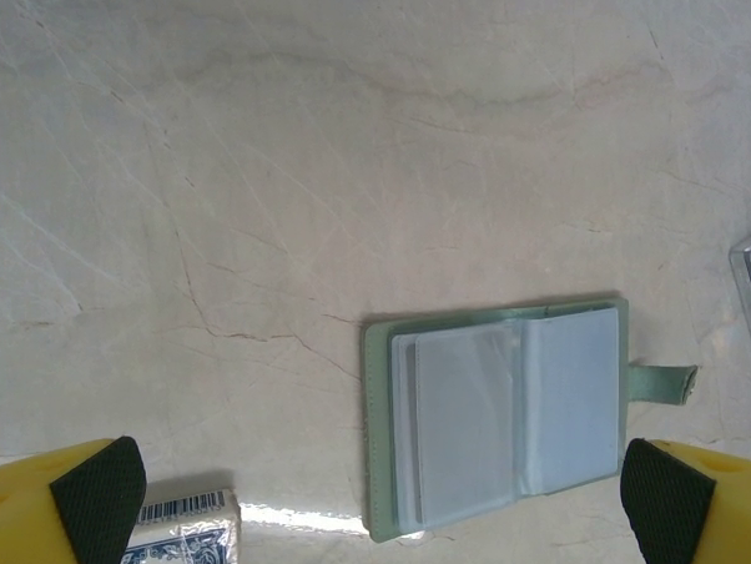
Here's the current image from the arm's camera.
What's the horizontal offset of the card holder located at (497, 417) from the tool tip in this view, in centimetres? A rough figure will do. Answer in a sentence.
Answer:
Lining my fingers up with the card holder located at (497, 417) takes a sideways move of 6cm right.
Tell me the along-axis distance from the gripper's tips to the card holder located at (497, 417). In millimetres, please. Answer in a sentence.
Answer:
The forward offset of the card holder located at (497, 417) from the gripper's fingertips along the approach axis is 117mm.
